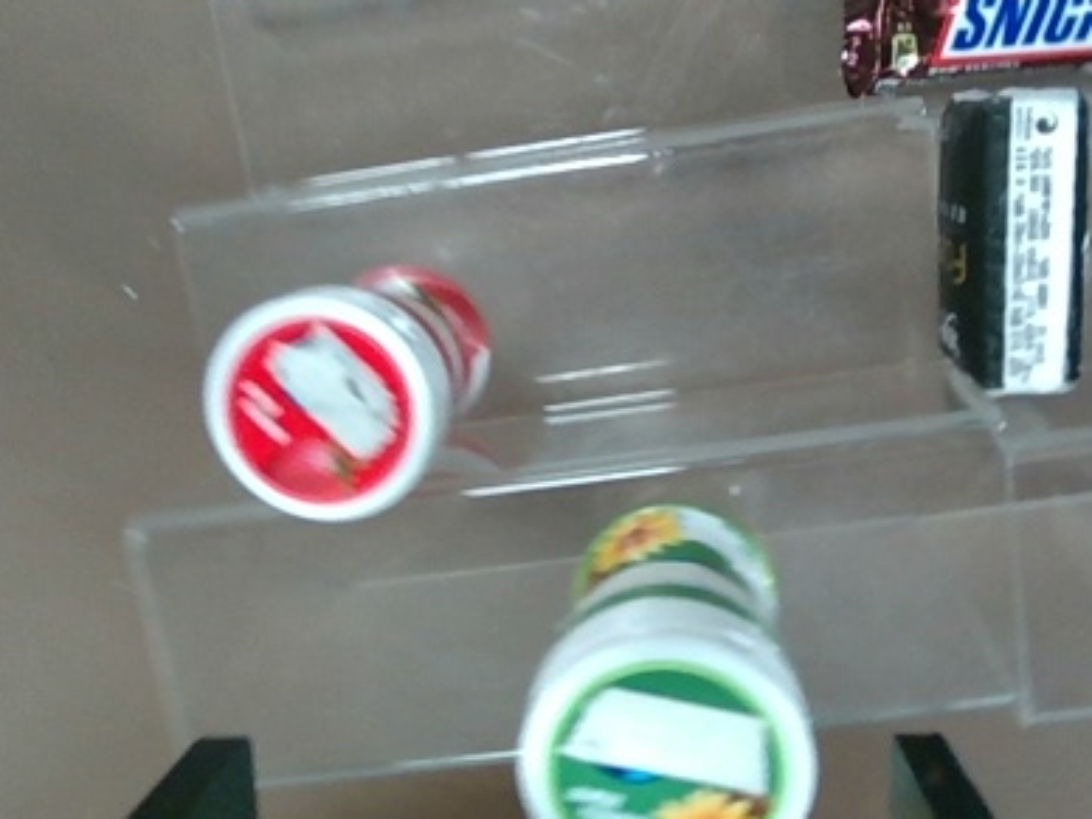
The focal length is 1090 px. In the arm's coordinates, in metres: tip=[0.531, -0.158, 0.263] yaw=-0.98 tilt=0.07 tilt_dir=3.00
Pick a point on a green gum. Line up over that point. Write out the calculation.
Green gum: pixel (665, 741)
Where the gripper would land: (631, 498)
Gap right in the picture ≈ 0.011 m
Gap up in the picture ≈ -0.022 m
Picture right, in the arm's axes = (cos(yaw), sin(yaw)) = (cos(-0.98), sin(-0.98)) = (0.557, -0.830)
Picture up, in the arm's axes = (-sin(yaw), cos(yaw)) = (0.830, 0.557)
Move = gap right × picture right + gap up × picture up = 0.011 × (0.557, -0.830) + (-0.022) × (0.830, 0.557) = (-0.012, -0.021) m
Goal = tip + move = (0.531, -0.158) + (-0.012, -0.021) = (0.519, -0.179) m
Distance to move = √((-0.012)² + (-0.021)²) = 0.024 m
Lined up before moving (within 0.02 m)? 0.024 ≥ 0.02, so no
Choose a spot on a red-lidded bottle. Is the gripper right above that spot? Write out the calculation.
Red-lidded bottle: pixel (322, 403)
Where the gripper would land: (631, 498)
Gap right in the picture ≈ -0.071 m
Gap up in the picture ≈ 0.028 m
Picture right, in the arm's axes = (cos(yaw), sin(yaw)) = (cos(-0.98), sin(-0.98)) = (0.557, -0.830)
Picture up, in the arm's axes = (-sin(yaw), cos(yaw)) = (0.830, 0.557)
Move = gap right × picture right + gap up × picture up = -0.071 × (0.557, -0.830) + 0.028 × (0.830, 0.557) = (-0.016, 0.075) m
Goal = tip + move = (0.531, -0.158) + (-0.016, 0.075) = (0.515, -0.083) m
Distance to move = √((-0.016)² + 0.075²) = 0.077 m
Lined up (within 0.02 m)? 0.077 ≥ 0.02, so no
